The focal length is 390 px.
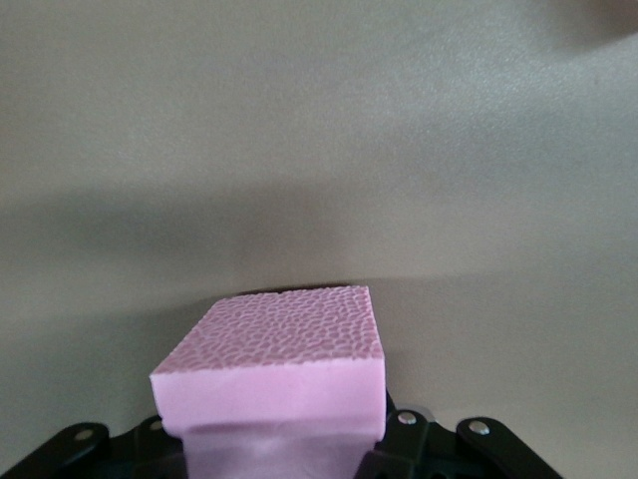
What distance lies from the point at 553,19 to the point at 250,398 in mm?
165

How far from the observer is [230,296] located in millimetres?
167

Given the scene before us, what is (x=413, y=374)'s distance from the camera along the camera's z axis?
174 millimetres

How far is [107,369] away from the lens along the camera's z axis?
17.6cm

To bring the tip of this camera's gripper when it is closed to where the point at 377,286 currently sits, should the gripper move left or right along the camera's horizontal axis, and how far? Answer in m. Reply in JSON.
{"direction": "right", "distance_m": 0.035}

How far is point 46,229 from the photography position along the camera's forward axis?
16.3cm

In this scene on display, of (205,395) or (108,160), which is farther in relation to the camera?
(108,160)

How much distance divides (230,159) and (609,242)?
0.525 ft

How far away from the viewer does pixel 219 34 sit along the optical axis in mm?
145

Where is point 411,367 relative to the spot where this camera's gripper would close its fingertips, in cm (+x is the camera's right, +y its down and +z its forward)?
(5.1, -0.3, 0.9)

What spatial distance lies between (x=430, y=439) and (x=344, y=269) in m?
0.07

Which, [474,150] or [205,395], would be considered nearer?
[205,395]

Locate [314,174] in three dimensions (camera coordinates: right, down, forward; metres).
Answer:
(-0.003, -0.027, 0.155)

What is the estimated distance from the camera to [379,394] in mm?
95

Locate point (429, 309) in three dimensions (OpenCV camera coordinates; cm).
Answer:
(4.7, 3.0, 16.7)

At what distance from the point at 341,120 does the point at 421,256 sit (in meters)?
0.07

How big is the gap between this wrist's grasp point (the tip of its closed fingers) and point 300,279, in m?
0.04

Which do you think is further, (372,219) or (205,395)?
(372,219)

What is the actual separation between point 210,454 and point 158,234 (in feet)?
0.31

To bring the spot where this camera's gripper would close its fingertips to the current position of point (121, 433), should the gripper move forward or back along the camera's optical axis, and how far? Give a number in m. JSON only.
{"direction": "forward", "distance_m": 0.019}

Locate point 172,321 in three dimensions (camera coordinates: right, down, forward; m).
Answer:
(-0.066, 0.036, 0.170)

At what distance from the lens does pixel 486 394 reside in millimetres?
176

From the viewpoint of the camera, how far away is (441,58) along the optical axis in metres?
0.14

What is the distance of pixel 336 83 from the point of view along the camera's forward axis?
14.8cm

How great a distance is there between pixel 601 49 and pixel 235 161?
0.14m
